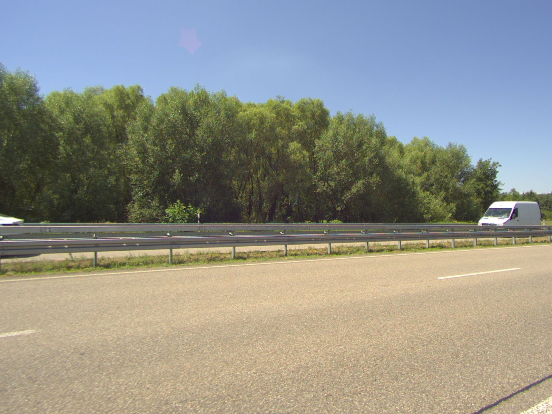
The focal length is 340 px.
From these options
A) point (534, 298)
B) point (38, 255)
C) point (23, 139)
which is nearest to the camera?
point (534, 298)

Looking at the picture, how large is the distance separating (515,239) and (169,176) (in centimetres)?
2396

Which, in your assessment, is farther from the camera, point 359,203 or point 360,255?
point 359,203

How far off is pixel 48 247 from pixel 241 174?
95.7 ft

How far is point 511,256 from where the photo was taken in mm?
12101

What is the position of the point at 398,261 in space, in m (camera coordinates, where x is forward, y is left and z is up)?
(10.17, -3.67, -1.57)

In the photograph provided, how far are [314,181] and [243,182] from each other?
987 cm

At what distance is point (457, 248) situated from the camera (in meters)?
14.5

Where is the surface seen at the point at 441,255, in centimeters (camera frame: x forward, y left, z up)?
(1205, -584, -163)

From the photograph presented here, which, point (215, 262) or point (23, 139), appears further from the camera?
point (23, 139)

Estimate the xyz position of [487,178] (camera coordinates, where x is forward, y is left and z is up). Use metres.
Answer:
(57.44, -35.50, 4.63)

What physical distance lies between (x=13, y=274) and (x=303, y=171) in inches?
1138

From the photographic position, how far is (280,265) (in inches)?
350

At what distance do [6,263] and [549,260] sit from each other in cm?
1586

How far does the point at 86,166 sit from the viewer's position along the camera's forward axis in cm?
2530

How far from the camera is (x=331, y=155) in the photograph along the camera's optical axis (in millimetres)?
35602

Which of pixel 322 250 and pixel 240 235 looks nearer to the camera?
pixel 240 235

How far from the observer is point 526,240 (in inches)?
755

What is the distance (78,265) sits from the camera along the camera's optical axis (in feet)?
28.1

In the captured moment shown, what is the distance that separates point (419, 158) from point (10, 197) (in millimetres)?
51104

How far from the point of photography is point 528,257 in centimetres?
1188

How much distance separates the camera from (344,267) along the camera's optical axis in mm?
9013

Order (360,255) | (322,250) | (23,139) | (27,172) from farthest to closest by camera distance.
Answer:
(27,172)
(23,139)
(322,250)
(360,255)
